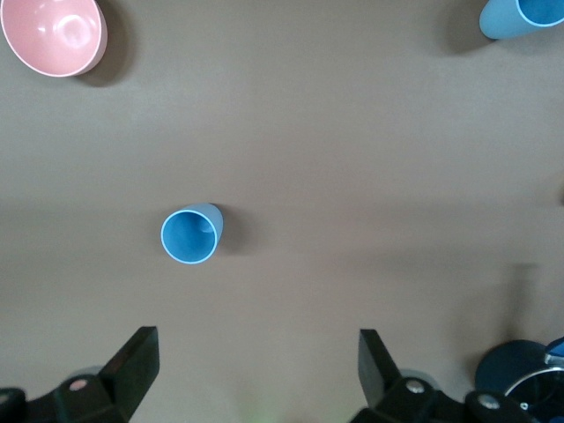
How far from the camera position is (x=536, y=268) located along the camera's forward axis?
584 millimetres

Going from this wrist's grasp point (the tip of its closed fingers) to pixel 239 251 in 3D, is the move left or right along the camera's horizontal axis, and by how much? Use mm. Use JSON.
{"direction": "left", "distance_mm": 67}

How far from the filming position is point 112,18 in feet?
1.658

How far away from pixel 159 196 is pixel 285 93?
265mm

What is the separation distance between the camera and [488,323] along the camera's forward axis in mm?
611

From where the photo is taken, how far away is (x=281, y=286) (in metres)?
0.602

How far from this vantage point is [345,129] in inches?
21.12

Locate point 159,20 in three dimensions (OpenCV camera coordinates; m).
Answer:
(-0.186, -0.287, 0.505)

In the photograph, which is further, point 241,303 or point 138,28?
point 241,303

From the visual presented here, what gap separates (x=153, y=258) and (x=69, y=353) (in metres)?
0.266

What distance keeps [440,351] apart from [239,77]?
0.595 metres

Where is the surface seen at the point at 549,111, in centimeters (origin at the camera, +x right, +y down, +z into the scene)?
(41.1, -15.7, 52.4)

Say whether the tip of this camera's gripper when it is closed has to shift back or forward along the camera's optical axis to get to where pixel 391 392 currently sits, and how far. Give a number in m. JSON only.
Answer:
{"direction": "back", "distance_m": 0.061}

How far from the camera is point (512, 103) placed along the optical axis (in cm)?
52.3

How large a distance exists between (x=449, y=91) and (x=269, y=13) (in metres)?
0.297

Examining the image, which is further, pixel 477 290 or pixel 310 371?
pixel 310 371

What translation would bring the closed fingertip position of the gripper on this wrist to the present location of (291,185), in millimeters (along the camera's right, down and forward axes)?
(22, -104, 395)

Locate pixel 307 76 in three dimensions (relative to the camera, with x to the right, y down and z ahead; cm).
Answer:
(3.6, -20.9, 51.9)

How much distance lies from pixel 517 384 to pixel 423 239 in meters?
0.267

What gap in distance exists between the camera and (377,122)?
20.98 inches

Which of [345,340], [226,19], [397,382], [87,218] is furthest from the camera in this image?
[345,340]

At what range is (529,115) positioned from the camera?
52.6 centimetres

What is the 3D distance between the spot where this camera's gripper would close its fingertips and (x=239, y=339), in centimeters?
50.2

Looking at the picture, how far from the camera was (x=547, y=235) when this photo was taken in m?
0.570

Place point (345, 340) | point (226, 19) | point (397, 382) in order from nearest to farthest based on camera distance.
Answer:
point (397, 382) < point (226, 19) < point (345, 340)

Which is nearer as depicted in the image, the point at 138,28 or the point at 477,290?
the point at 138,28

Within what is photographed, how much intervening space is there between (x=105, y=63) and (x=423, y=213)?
1.833 ft
